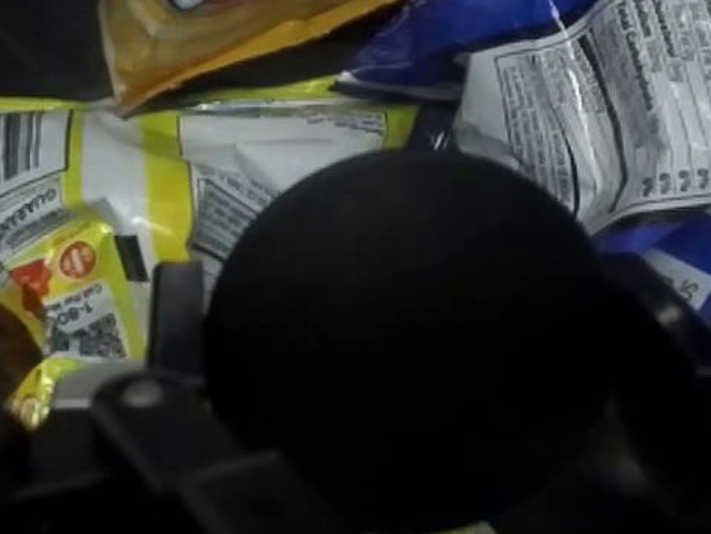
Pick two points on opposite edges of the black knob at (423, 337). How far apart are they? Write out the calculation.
Physical span: about 5.3 cm
Opposite edges: (259, 217), (575, 449)
Span in the image = sqrt((575 - 259)^2 + (449 - 217)^2) = 392 px
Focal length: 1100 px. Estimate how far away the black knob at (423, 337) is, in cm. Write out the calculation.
Distance = focal length * physical span / span in the image = 1100 * 5.3 / 392 = 14.9 cm
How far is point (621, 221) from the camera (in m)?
0.226
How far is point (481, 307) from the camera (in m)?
0.150
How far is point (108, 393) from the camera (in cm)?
12.3
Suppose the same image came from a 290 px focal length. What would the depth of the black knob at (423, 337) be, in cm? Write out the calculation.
Distance = focal length * physical span / span in the image = 290 * 5.3 / 392 = 3.9 cm
